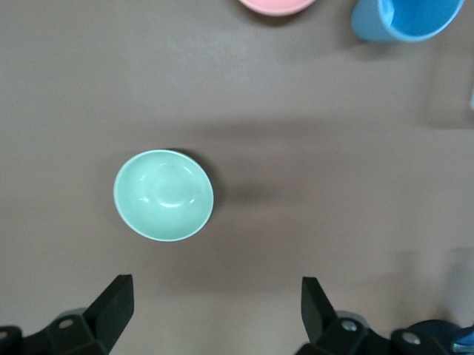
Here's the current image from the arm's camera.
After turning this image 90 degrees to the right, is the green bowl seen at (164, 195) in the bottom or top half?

Top.

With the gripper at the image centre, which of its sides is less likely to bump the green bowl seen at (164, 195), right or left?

Right.

